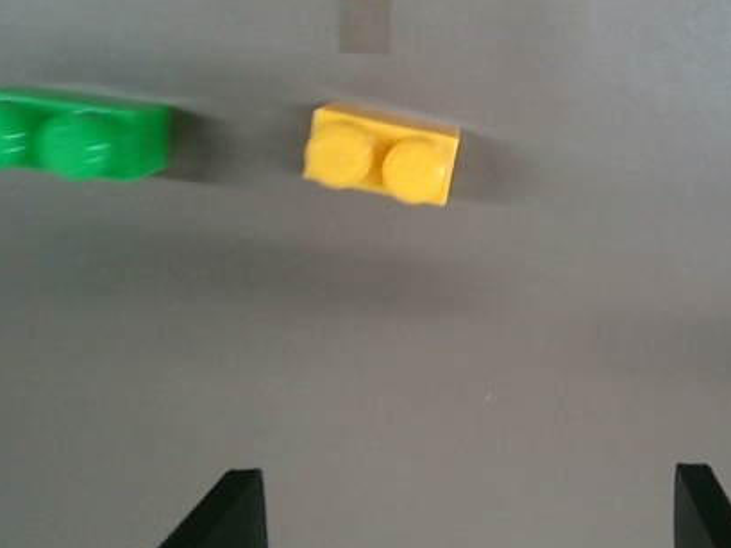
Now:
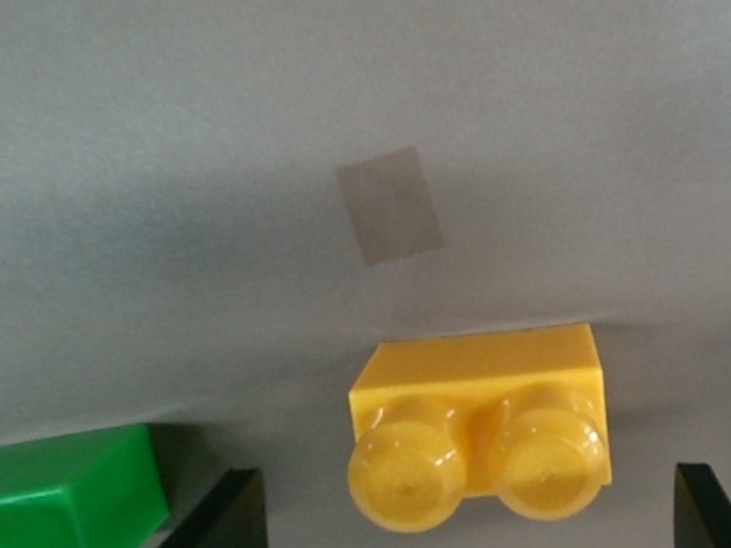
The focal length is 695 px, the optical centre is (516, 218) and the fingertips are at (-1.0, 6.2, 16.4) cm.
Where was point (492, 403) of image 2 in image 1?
[394, 139]
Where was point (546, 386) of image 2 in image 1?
[425, 138]
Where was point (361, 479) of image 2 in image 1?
[314, 146]
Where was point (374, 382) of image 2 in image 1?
[331, 110]
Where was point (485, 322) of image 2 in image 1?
[400, 108]
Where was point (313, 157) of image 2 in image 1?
out of view
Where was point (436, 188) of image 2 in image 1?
[396, 19]
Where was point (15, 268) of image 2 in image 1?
out of view
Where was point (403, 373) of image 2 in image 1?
[348, 112]
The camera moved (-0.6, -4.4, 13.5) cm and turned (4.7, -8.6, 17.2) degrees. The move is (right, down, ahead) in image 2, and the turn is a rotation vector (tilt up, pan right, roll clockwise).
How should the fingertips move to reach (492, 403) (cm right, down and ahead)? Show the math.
Same point in image 1: (394, 139)
Lens distortion: small
With the camera's turn undone = (394, 139) rotated by (-4.7, 8.6, -17.2) degrees = (489, 220)
Shift in y = 220 − 403 = -183 px
Pixels from centre = 220 − 218 = 2 px
Depth = (focal length × move down − pixels from centre × move ahead) ÷ shift = (695 × (-4.4) − 2 × 13.5) ÷ (-183) = (-3058 − 27) ÷ (-183) = -3085 ÷ (-183) = 16.9 cm
Right of the camera = (x − centre x) × depth ÷ focal length = (492 − 516) × 16.9 ÷ 695 = -0.6 cm
Down from the camera = (y − centre y) × depth ÷ focal length = (403 − 218) × 16.9 ÷ 695 = 4.5 cm
Offset = (right, down, depth) − fingertips = (-0.6, 4.5, 16.9) − (-1.0, 6.2, 16.4) = (0.4, -1.7, 0.5) cm
Would the fingertips close on that exact spot? maybe
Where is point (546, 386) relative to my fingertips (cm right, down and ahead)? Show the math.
Same point in image 1: (425, 138)
Lens distortion: small
With the camera's turn undone = (425, 138) rotated by (-4.7, 8.6, -17.2) degrees = (518, 210)
Shift in y = 210 − 386 = -176 px
Pixels from centre = 210 − 218 = -8 px
Depth = (focal length × move down − pixels from centre × move ahead) ÷ shift = (695 × (-4.4) − (-8) × 13.5) ÷ (-176) = (-3058 − (-108)) ÷ (-176) = -2950 ÷ (-176) = 16.8 cm
Right of the camera = (x − centre x) × depth ÷ focal length = (546 − 516) × 16.8 ÷ 695 = 0.7 cm
Down from the camera = (y − centre y) × depth ÷ focal length = (386 − 218) × 16.8 ÷ 695 = 4.1 cm
Offset = (right, down, depth) − fingertips = (0.7, 4.1, 16.8) − (-1.0, 6.2, 16.4) = (1.7, -2.1, 0.4) cm
Would the fingertips close on that exact spot? no
